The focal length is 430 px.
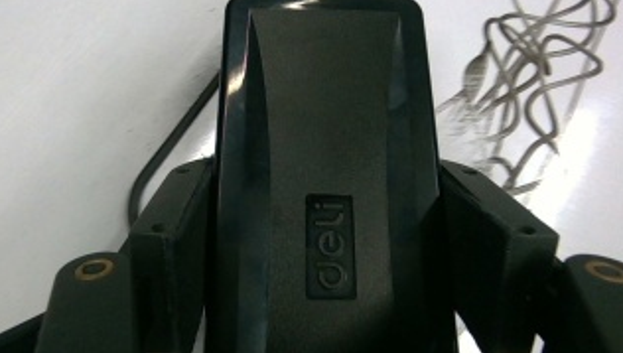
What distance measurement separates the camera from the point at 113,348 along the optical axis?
0.049 metres

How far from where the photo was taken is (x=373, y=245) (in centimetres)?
7.9

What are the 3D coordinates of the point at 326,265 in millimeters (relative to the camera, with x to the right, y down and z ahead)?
(3, 16, 77)

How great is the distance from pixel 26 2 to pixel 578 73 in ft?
0.605

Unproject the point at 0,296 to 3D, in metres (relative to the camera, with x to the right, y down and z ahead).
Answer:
(-0.087, 0.034, 0.114)

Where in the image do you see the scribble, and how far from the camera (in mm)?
(547, 54), 139 mm

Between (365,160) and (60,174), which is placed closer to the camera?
(365,160)

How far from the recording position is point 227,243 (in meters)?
0.077

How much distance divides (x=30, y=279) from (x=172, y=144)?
55mm

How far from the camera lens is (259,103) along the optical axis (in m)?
0.084

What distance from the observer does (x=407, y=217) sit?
0.268ft

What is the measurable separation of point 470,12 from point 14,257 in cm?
15.9

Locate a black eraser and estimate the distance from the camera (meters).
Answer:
(324,154), 0.083 meters

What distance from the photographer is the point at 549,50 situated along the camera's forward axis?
139 mm

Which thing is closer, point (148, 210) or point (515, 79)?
point (148, 210)

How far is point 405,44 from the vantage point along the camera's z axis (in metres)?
0.091

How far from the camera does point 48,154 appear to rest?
12.6 cm

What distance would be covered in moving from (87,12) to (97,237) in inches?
3.07
